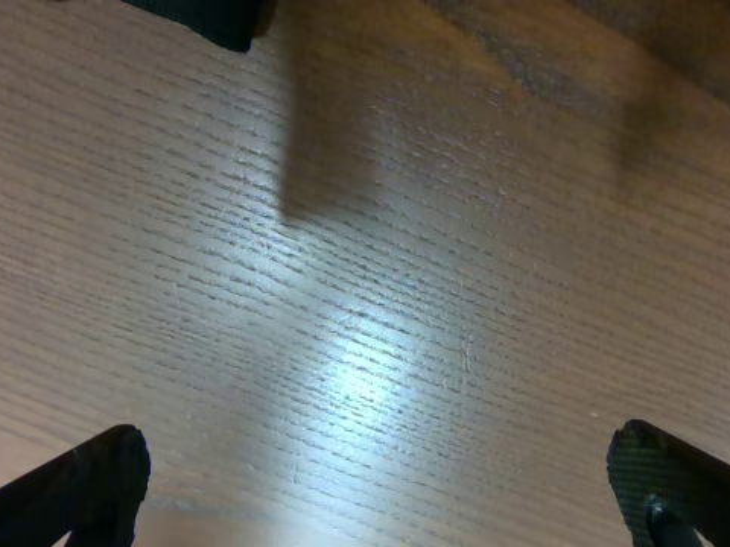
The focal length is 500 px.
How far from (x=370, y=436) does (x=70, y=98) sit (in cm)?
13.7

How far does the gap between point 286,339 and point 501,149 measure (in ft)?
0.28

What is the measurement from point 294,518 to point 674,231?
0.562 feet

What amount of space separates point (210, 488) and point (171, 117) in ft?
0.46

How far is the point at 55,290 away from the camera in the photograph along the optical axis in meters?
0.16

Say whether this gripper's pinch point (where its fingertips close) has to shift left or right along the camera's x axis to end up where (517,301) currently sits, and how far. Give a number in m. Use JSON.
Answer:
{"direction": "right", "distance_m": 0.043}

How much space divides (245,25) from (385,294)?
0.08m

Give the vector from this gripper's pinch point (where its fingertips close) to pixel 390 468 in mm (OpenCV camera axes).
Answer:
(7, 38, 85)

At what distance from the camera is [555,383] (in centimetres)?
15.7

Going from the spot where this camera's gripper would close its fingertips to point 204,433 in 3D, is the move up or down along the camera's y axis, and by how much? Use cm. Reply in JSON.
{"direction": "down", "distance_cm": 2.5}

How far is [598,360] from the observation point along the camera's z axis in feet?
0.50

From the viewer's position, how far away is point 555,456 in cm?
17.1

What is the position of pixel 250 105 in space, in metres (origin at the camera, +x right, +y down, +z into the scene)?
(-0.029, -0.043, 0.126)

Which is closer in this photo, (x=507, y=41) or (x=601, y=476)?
(x=507, y=41)

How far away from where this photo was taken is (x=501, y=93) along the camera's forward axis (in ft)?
0.39

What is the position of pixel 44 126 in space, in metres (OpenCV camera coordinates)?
(-0.086, -0.039, 0.134)

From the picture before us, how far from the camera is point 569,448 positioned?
0.17m

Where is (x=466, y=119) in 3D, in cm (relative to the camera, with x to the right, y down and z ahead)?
(2.5, -3.8, 12.2)

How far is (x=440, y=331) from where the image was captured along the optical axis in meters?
0.15

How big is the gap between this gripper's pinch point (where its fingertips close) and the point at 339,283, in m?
0.06

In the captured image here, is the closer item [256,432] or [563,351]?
[563,351]

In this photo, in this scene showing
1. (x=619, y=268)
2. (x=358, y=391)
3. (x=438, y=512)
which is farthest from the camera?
(x=438, y=512)

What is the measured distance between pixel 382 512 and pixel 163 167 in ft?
0.49

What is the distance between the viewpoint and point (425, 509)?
0.19 m

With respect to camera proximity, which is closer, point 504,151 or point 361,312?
point 504,151

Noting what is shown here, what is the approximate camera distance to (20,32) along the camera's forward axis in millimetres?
123

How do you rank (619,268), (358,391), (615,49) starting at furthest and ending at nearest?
(358,391) → (619,268) → (615,49)
